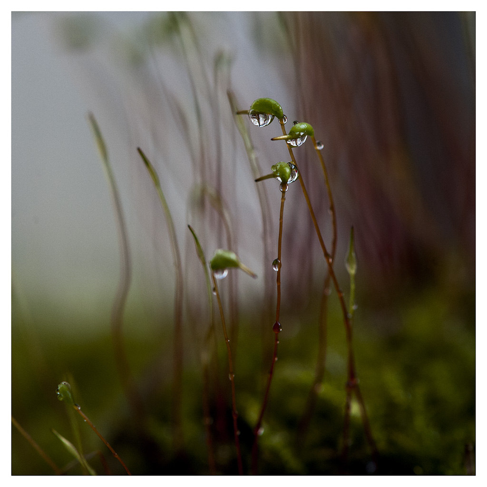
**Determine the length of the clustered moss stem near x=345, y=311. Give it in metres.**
0.023

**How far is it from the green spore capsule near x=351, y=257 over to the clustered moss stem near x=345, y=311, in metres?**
0.004

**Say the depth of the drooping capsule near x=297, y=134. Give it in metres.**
0.030

